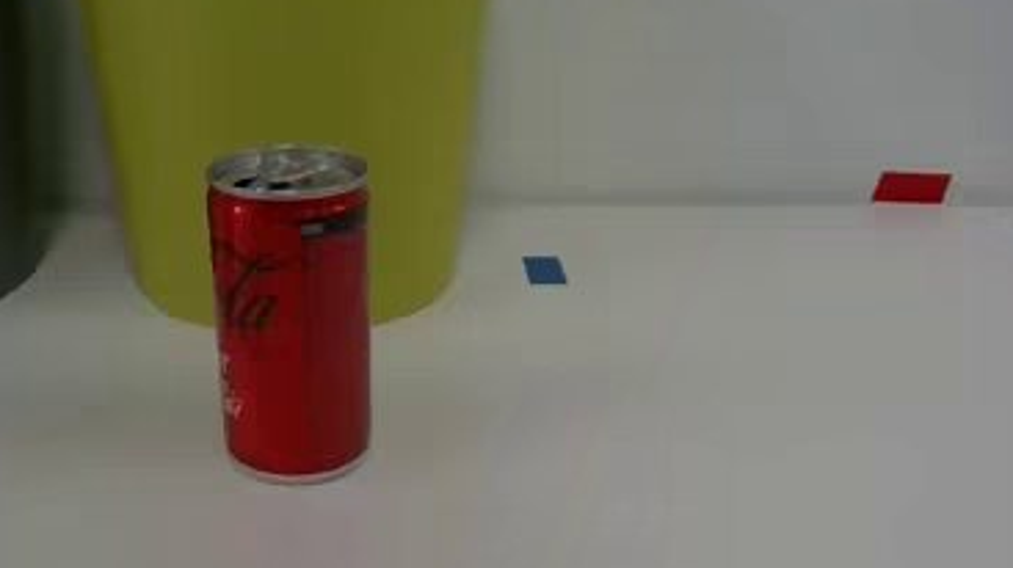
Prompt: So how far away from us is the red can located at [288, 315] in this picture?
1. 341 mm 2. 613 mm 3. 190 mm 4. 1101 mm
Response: 1

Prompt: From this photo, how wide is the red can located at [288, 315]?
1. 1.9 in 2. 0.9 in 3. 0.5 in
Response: 1

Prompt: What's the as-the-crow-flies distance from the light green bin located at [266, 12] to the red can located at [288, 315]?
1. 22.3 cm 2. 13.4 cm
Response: 2

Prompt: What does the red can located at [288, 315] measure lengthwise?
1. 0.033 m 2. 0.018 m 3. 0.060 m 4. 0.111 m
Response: 4

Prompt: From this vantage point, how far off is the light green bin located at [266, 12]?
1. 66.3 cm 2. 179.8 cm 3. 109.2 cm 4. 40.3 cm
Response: 4

